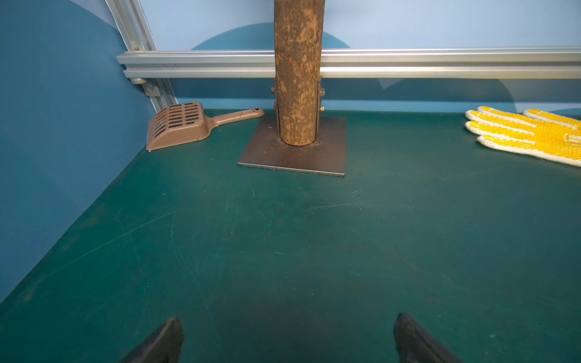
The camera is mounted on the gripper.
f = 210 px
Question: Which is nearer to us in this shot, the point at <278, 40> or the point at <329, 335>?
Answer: The nearer one is the point at <329, 335>.

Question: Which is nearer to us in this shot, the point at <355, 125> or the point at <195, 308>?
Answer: The nearer one is the point at <195, 308>.

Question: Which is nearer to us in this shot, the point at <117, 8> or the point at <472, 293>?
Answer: The nearer one is the point at <472, 293>.

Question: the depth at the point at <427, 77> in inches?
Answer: Somewhere near 13.4 inches.

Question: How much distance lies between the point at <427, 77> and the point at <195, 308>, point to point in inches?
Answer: Approximately 16.5 inches.

